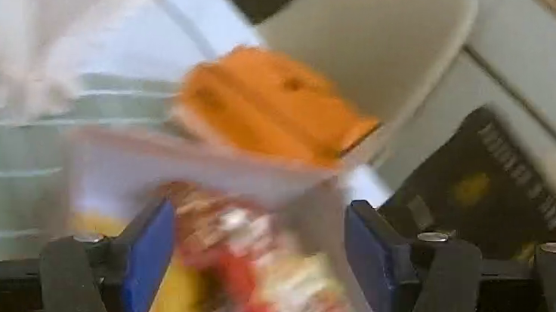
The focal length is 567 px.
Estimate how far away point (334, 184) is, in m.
0.413
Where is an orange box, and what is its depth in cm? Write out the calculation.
Location: (272, 99)
Endpoints: (184, 76), (361, 141)
Size in the image = sqrt((361 - 184)^2 + (141 - 76)^2) = 189 px
Actual size ≈ 15.3 cm
Distance from the camera = focal length * actual size / size in the image = 567 * 15.3 / 189 = 45.9 cm
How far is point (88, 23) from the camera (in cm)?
49.3
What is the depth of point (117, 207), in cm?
36.7
